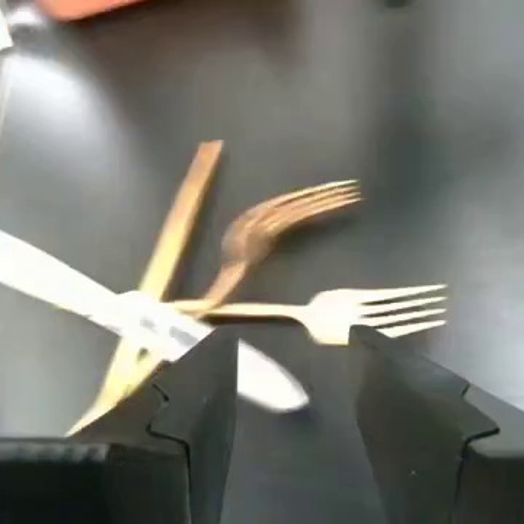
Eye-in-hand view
From the camera's view, does putting your hand on the left side of the white-handled knife at pixel [111, 312] and pushing move the white-handled knife at pixel [111, 312] toward the gold fork at pixel [368, 309]?
yes
If you cut the picture in two and binned the half without the white-handled knife at pixel [111, 312], which half, left or right, did you bin?
right
